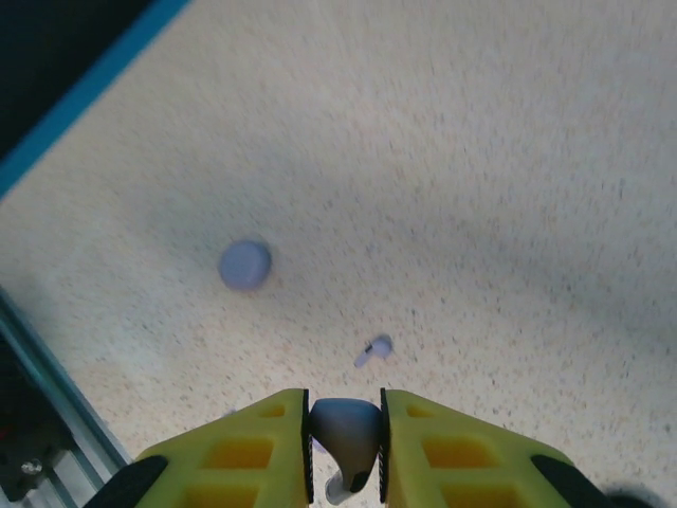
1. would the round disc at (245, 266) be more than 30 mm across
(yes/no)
yes
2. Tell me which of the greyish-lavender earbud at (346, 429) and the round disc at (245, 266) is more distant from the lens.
round disc
